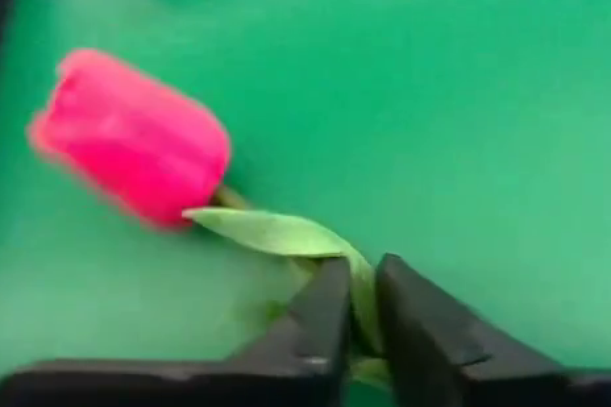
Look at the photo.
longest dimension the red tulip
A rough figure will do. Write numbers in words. forty millimetres
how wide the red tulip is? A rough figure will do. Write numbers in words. twenty-seven millimetres
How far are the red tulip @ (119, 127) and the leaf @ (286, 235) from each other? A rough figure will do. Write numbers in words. forty-three millimetres
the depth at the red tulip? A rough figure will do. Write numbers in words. ninety millimetres
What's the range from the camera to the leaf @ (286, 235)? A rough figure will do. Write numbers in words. ninety-eight millimetres
